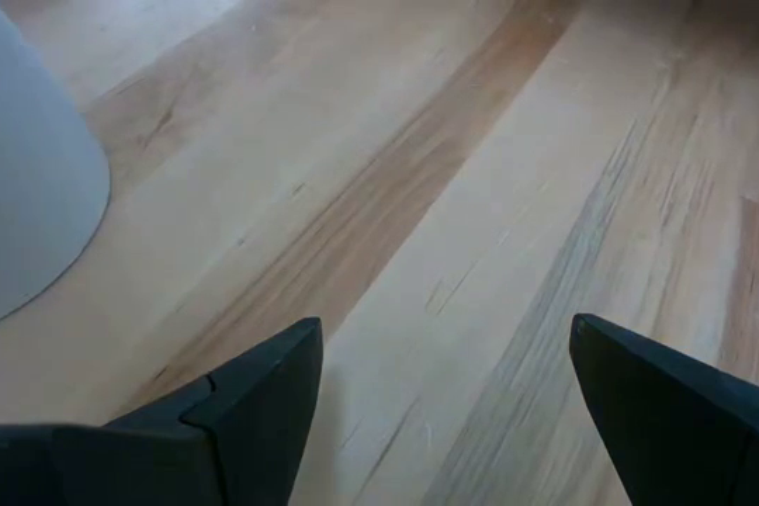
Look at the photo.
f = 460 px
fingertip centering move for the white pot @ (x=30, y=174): 10.4 cm to the left, 3.6 cm up
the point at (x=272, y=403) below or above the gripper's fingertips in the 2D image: below
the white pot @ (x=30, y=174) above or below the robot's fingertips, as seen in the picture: above
